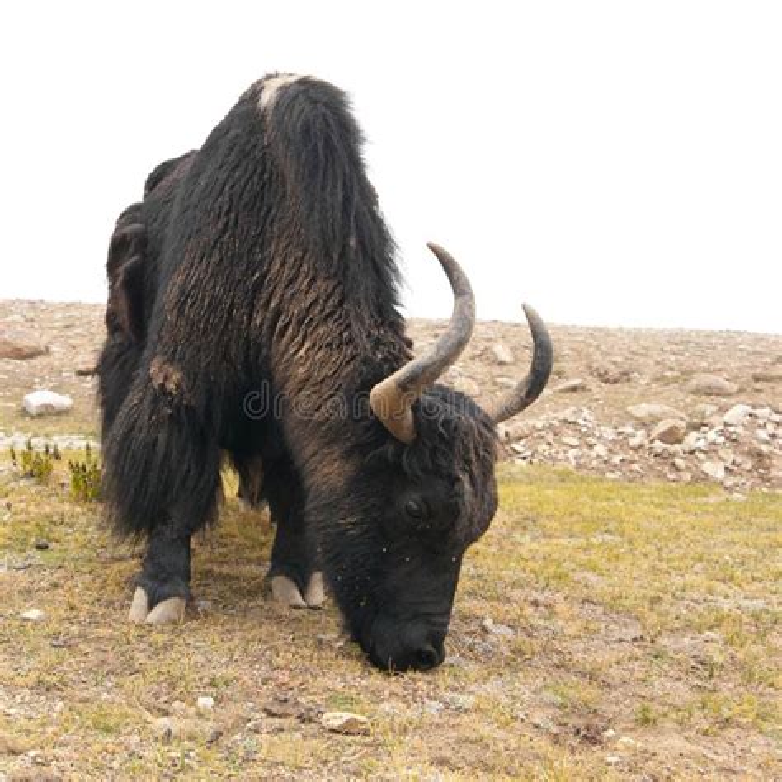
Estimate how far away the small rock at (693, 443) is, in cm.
1252.3
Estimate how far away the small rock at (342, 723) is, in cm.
357.0
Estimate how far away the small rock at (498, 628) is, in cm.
527.7
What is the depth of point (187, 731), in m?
3.418
